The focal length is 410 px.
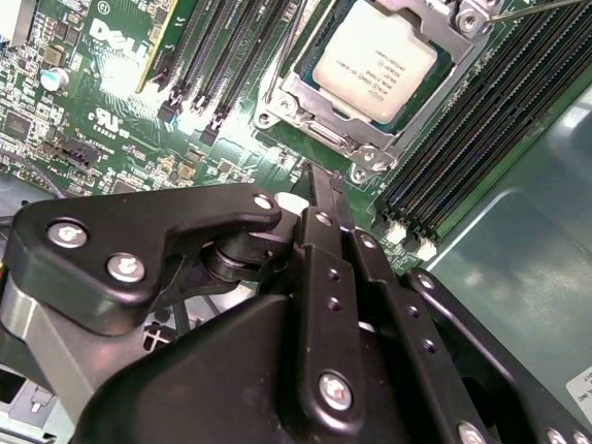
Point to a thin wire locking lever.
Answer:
(560, 1)

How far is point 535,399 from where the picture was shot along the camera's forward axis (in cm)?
9.1

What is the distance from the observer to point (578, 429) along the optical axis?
0.089m

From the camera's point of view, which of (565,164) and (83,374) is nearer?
(83,374)

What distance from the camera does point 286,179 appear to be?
0.692 ft

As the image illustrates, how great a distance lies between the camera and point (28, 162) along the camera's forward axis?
0.631ft

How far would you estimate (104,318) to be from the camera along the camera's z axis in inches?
2.59

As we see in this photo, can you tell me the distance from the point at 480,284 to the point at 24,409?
223 millimetres

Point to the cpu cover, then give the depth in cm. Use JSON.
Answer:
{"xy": [304, 94], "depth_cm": 18.2}

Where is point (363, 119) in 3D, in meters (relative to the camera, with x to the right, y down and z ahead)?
(0.031, -0.047, 0.188)

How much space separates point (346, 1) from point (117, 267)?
0.479 feet

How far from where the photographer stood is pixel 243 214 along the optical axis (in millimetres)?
103

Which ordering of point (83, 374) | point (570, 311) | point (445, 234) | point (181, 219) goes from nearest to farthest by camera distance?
1. point (83, 374)
2. point (181, 219)
3. point (570, 311)
4. point (445, 234)

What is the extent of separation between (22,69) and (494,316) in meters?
0.239

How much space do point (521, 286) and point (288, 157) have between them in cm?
11.9

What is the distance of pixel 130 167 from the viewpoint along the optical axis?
0.207m

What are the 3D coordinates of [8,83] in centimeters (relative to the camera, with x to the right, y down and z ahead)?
(-13.4, -6.5, 18.5)

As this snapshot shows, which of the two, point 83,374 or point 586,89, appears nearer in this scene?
point 83,374

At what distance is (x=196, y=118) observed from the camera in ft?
0.582
